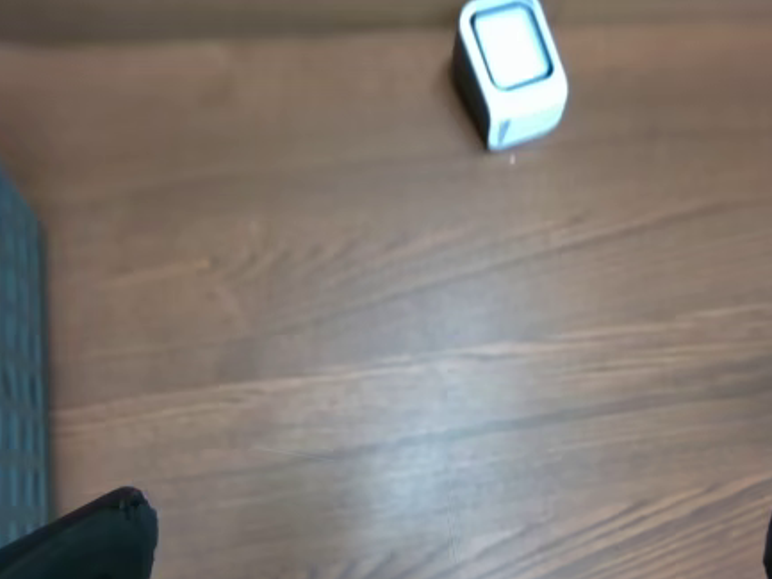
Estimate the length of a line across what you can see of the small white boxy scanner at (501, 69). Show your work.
Actual size ~ 10.3 cm
Edges: (457, 85), (555, 51)
Size in pixels = sqrt((555 - 457)**2 + (85 - 51)**2) = 104 px
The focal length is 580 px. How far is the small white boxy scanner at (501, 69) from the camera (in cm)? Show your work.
Depth = focal length * actual size / size in pixels = 580 * 10.3 / 104 = 57.4 cm
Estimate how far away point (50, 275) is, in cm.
51.2
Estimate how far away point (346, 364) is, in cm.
52.3
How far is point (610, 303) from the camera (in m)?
0.58
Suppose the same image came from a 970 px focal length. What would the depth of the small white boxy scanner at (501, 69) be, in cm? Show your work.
Depth = focal length * actual size / size in pixels = 970 * 10.3 / 104 = 96.1 cm
